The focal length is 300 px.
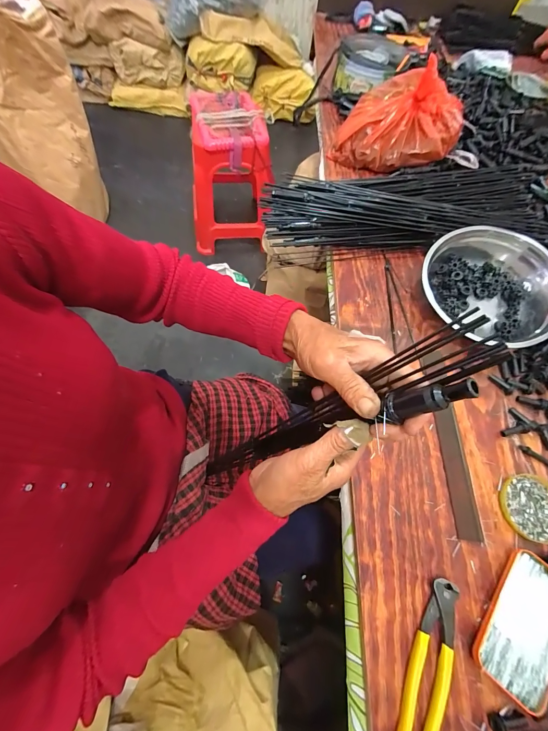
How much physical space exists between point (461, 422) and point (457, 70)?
1.10 m

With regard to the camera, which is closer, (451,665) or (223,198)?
(451,665)

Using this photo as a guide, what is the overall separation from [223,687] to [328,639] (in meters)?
0.56

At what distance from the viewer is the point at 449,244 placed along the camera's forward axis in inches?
21.23

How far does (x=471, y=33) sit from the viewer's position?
1.04 m

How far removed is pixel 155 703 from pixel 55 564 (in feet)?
1.79

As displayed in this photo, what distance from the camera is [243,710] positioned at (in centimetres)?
46.7

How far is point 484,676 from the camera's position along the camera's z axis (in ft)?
1.07

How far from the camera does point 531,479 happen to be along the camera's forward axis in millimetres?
415

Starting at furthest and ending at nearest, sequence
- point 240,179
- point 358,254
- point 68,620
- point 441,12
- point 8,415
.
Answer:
point 240,179 > point 441,12 > point 358,254 > point 68,620 > point 8,415

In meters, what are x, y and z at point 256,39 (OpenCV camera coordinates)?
(-0.096, -1.861, 1.749)

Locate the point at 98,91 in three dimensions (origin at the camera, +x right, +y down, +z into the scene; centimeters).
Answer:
(-109.1, -170.4, 190.5)

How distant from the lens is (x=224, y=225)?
1414mm

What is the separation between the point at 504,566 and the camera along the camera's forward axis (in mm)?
374

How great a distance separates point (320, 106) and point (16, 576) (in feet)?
3.49

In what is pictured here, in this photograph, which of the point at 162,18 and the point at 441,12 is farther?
the point at 162,18

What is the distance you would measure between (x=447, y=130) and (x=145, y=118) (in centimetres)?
213.4

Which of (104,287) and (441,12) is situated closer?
(104,287)

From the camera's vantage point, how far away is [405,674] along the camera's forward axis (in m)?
0.32

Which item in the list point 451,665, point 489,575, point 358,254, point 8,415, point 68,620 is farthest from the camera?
point 358,254

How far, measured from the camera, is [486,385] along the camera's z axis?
48.5cm

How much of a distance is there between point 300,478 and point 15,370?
214 millimetres

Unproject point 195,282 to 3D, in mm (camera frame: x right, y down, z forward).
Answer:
(-92, -98, 356)
